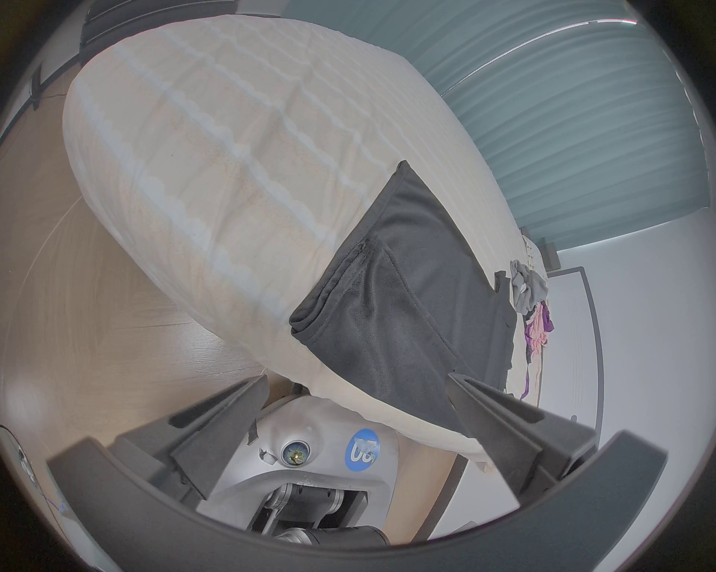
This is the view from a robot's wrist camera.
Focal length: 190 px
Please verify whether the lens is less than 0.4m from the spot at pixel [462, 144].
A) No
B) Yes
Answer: A)
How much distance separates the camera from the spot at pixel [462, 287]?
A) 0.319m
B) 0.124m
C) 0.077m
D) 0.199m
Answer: A)
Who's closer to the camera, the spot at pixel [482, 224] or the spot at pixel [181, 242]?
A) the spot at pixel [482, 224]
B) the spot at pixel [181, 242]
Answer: B)
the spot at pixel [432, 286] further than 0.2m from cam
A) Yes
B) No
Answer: A)
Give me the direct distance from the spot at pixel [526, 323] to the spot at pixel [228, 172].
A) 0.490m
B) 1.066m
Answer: B)
